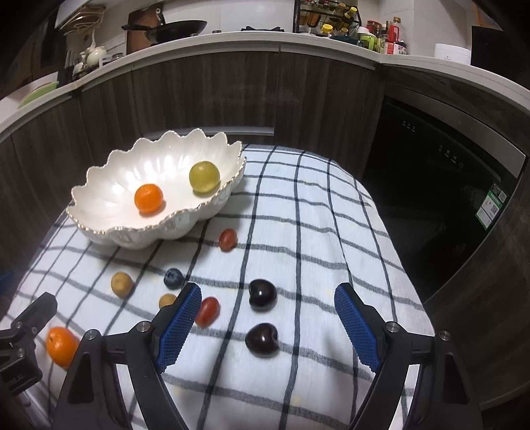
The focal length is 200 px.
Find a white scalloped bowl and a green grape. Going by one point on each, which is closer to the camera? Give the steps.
White scalloped bowl: at (99, 211), depth ≈ 24.0 cm
Green grape: at (204, 176), depth ≈ 27.3 cm
Comparison: 24.0 < 27.3
Closer: white scalloped bowl
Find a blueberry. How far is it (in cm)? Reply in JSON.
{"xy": [174, 277], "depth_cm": 18.7}
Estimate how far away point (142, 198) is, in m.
0.240
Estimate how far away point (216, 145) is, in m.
0.334
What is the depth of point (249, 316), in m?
0.174
